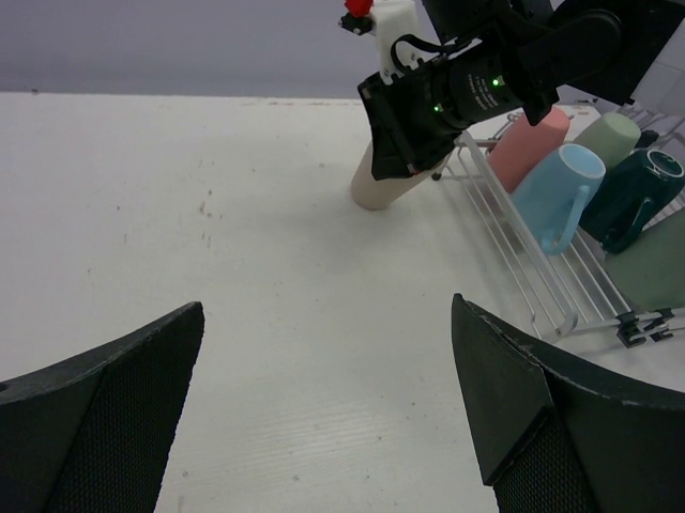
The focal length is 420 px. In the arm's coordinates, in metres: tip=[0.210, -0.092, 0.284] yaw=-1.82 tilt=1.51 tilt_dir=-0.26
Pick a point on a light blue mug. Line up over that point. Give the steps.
Light blue mug: at (552, 197)
Going straight down, the gripper lands at: (278, 481)
Offset right in the image ≈ 0.281 m
Offset up in the image ≈ 0.283 m
Image right, in the arm's axes = (cos(yaw), sin(yaw)) = (cos(-1.82), sin(-1.82)) = (-0.247, -0.969)
Image up, in the arm's axes = (-sin(yaw), cos(yaw)) = (0.969, -0.247)
Move = offset right × image right + offset up × image up = 0.281 × (-0.247, -0.969) + 0.283 × (0.969, -0.247) = (0.205, -0.342) m
Target = tip + move = (0.210, -0.092) + (0.205, -0.342) = (0.415, -0.434) m
Distance to move = √(0.205² + (-0.342)²) = 0.399 m
Already lined up (within 0.02 m)? 0.399 ≥ 0.02, so no
